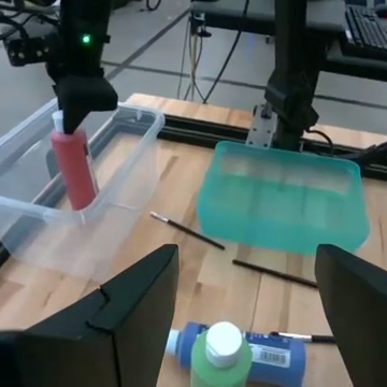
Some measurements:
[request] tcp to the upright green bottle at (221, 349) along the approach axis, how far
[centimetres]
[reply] 10.4 centimetres.
